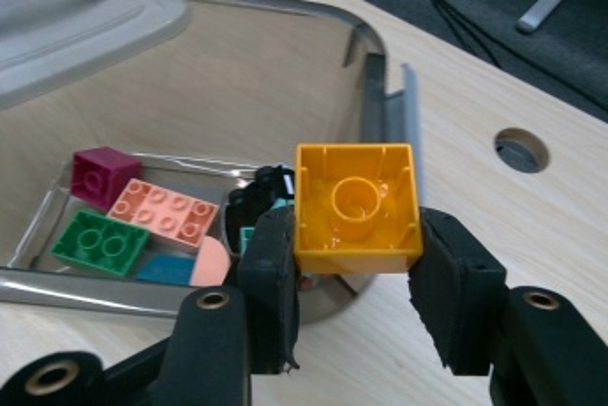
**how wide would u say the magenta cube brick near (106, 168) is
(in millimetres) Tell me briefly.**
Around 36 mm, I'd say.

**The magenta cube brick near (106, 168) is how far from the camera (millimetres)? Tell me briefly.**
250 mm, roughly.

